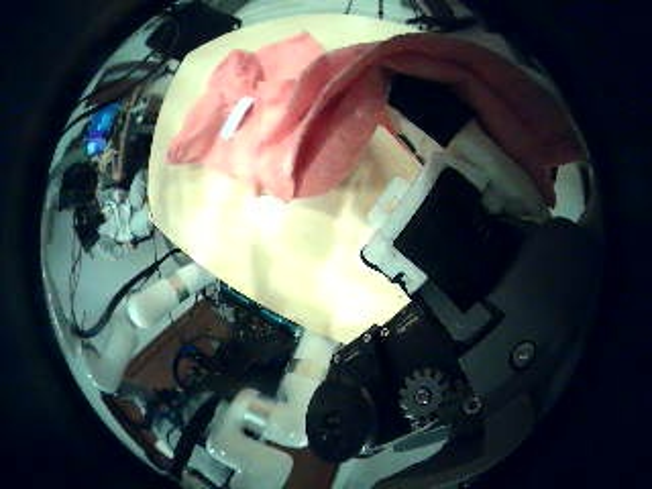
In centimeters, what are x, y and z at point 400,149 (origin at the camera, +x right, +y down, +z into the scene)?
(12.3, -14.0, 19.9)

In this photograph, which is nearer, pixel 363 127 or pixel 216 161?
pixel 363 127

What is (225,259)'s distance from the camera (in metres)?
0.373

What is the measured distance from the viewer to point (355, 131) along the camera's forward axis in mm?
195

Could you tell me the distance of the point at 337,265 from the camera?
0.957ft

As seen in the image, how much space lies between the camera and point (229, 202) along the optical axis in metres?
0.310

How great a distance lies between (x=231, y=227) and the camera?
0.330 m

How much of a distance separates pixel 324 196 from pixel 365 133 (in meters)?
0.120

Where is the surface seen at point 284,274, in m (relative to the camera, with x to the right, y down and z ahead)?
(-0.081, 0.075, 0.333)

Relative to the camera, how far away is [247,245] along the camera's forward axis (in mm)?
334

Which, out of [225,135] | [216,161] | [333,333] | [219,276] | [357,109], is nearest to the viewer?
[357,109]

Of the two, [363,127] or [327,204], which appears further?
[327,204]

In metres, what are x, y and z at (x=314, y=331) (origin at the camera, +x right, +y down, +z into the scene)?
(-0.016, 0.244, 0.376)

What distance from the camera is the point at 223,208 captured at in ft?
1.049

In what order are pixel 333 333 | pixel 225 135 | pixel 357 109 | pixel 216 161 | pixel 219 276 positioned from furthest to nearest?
pixel 219 276 → pixel 333 333 → pixel 216 161 → pixel 225 135 → pixel 357 109

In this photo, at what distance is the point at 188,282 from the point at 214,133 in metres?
0.423

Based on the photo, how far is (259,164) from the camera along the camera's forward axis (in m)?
0.238

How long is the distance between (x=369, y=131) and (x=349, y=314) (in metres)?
0.357

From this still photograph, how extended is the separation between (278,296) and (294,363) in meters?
0.171

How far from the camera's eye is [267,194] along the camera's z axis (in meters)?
0.278

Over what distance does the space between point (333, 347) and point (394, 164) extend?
0.452 metres

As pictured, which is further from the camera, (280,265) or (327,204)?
(280,265)

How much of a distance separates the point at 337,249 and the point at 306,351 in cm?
26.9
